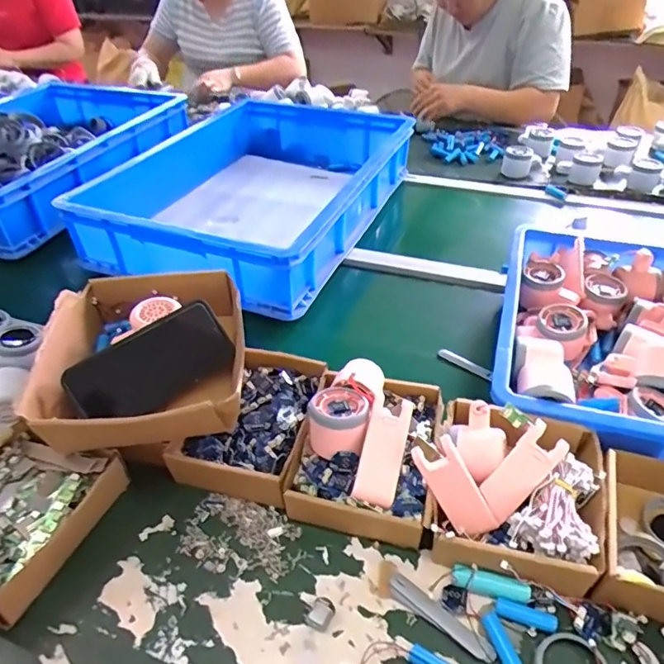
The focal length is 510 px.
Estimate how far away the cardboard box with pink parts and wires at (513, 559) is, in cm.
49.4
